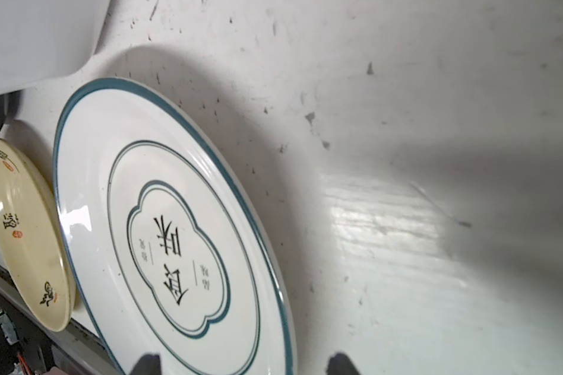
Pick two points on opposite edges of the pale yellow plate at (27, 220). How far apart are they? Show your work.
Actual size ≈ 15.2 cm
Opposite edges: (4, 140), (54, 331)
Size in the image = sqrt((54 - 4)^2 + (331 - 140)^2) = 197 px
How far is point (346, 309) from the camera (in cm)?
14.0
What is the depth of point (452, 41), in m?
0.10
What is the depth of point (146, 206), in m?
0.20
